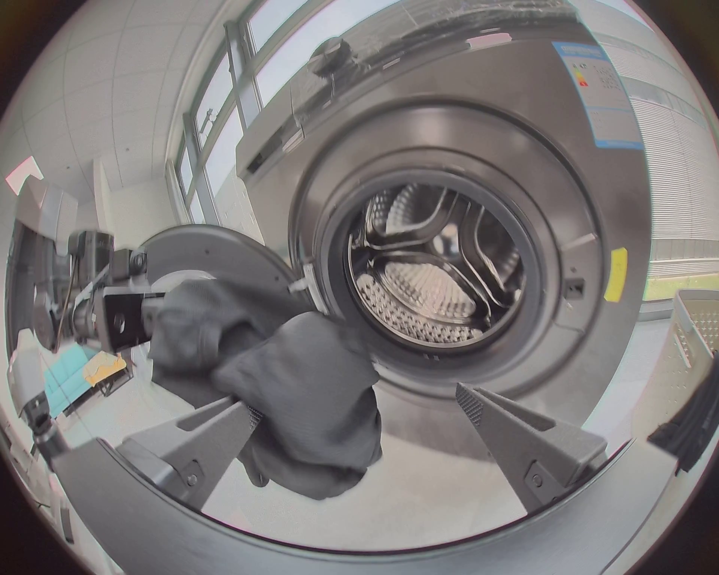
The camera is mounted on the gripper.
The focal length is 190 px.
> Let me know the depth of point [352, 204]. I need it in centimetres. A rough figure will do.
About 24 centimetres.
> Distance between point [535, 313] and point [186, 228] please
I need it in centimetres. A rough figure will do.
roughly 51 centimetres
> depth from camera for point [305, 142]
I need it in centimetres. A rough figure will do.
Roughly 22 centimetres from the viewpoint.
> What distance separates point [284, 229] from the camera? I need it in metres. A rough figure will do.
The depth is 0.33 metres.
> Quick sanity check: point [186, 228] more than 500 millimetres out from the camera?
no
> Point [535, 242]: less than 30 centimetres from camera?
yes
